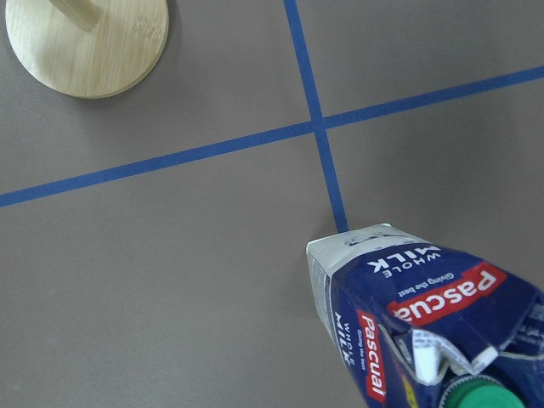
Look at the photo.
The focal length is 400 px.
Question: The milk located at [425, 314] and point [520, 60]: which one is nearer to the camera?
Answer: milk located at [425, 314]

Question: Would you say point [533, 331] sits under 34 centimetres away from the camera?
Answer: yes

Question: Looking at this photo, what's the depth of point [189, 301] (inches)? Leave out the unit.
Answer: 13.3

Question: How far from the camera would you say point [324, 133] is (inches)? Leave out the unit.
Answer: 13.2

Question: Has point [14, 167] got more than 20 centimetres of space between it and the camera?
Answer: yes

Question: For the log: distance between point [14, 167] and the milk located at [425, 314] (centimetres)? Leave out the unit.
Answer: 33.1

